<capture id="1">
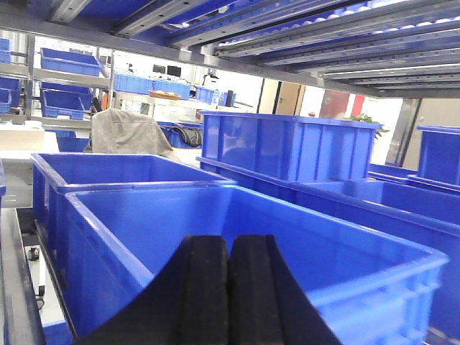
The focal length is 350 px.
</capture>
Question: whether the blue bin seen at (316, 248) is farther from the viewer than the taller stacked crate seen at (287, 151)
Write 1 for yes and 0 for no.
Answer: 0

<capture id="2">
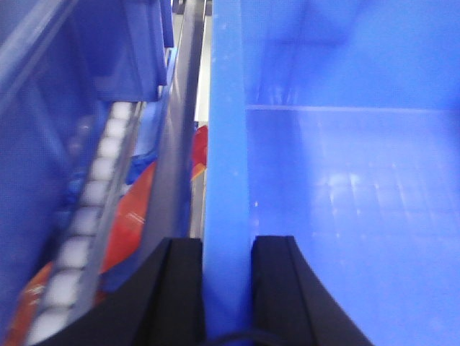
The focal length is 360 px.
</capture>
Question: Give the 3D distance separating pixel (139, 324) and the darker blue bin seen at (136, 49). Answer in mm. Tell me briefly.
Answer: Looks like 418 millimetres.

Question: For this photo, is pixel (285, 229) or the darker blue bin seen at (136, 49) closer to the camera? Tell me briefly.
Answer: Closer: pixel (285, 229)

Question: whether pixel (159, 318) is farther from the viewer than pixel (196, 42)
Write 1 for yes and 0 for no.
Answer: 0

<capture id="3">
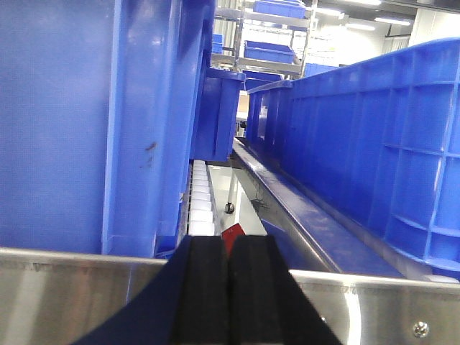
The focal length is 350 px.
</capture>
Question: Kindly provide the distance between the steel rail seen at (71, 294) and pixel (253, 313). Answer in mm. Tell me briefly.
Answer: ~160 millimetres

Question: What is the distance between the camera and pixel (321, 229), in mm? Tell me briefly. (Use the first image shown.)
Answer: Its depth is about 496 millimetres.

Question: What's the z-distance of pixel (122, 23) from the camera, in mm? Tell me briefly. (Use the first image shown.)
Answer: I'd estimate 823 millimetres.

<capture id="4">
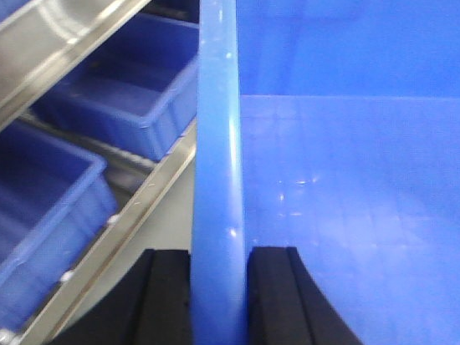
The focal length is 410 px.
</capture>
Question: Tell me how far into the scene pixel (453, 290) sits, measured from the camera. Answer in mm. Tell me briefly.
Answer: Somewhere near 289 millimetres.

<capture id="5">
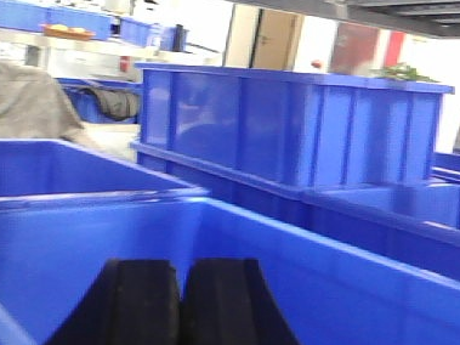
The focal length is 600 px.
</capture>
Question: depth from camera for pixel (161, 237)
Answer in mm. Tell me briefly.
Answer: I'd say 648 millimetres.

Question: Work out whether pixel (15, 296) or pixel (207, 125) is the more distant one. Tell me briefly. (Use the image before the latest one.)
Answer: Pixel (15, 296) is further.

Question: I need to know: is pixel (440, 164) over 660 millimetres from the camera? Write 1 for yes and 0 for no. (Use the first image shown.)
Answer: 1

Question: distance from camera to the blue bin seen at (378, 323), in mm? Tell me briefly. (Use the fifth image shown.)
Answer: 482 millimetres from the camera.

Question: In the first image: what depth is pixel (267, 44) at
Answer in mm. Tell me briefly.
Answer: Depth: 882 millimetres.

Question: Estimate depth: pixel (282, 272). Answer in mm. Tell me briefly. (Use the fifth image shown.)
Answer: It's about 565 millimetres away.

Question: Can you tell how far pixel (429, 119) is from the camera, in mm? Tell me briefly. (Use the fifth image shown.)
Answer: Its depth is about 958 millimetres.

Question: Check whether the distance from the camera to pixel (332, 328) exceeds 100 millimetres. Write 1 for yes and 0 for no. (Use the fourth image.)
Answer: 0

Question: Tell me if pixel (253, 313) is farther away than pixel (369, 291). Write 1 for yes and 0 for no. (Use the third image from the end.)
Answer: 0

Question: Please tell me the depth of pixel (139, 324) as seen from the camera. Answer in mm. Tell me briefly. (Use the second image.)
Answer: Roughly 71 millimetres from the viewpoint.

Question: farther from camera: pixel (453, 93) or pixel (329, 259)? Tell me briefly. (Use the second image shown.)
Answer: I'd go with pixel (453, 93).

